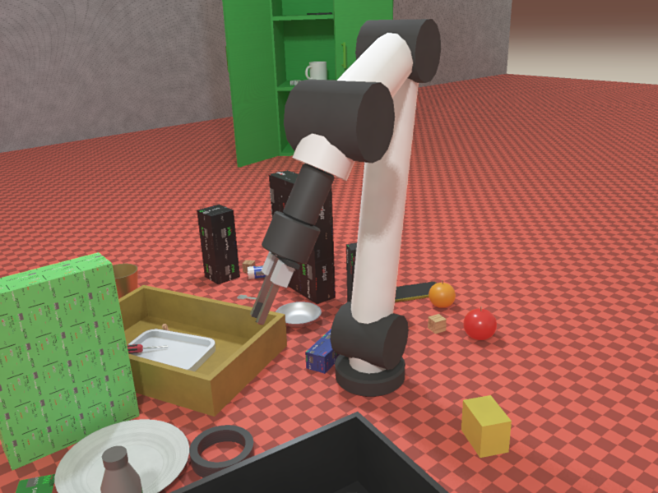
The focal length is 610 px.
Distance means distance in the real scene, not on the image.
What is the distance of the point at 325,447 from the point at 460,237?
3.641 feet

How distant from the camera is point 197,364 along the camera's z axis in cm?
120.8

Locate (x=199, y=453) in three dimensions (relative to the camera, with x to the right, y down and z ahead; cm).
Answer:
(-20.8, 33.1, 97.4)

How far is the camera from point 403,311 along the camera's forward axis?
1409 mm

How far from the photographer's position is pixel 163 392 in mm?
1110

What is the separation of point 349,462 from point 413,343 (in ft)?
1.41

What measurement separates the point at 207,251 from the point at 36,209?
102.5cm

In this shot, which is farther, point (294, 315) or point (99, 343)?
point (294, 315)

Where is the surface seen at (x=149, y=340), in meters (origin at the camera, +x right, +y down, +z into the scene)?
(-0.388, 0.204, 1.314)

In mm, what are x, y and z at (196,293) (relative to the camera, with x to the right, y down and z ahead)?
(-333, 119, 1536)

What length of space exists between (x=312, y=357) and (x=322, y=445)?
34.0cm

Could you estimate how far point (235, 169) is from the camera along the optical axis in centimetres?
269.6

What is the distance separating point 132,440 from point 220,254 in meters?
0.63

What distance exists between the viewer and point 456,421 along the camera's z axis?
3.405ft

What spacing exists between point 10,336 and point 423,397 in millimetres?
689

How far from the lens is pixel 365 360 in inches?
43.44

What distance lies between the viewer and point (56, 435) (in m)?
0.99

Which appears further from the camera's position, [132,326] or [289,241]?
[132,326]

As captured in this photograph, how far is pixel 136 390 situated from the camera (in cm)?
114.3

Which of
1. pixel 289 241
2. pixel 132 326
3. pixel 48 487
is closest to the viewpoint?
pixel 289 241

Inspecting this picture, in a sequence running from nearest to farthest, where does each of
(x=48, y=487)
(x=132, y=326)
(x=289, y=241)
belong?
1. (x=289, y=241)
2. (x=48, y=487)
3. (x=132, y=326)

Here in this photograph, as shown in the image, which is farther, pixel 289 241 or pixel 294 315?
pixel 294 315

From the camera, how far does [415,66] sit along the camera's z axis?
0.97 m
